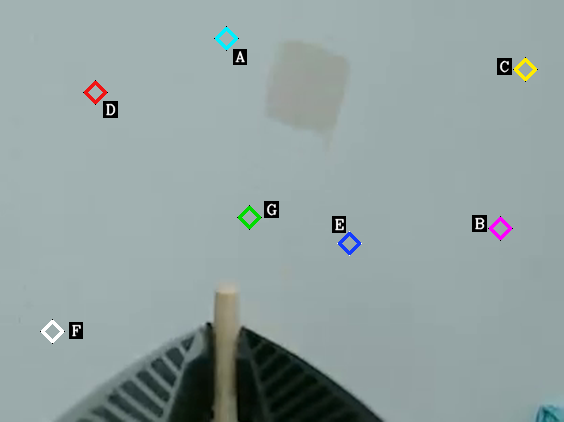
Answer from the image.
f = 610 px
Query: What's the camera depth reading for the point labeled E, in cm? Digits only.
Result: 48.3
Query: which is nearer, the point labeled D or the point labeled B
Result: point labeled D
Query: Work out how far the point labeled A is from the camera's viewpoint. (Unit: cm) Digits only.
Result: 41.3
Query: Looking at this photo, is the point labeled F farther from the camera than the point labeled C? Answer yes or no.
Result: No
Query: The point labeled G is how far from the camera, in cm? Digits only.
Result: 45.1
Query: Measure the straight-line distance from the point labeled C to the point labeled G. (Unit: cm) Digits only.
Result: 24.8
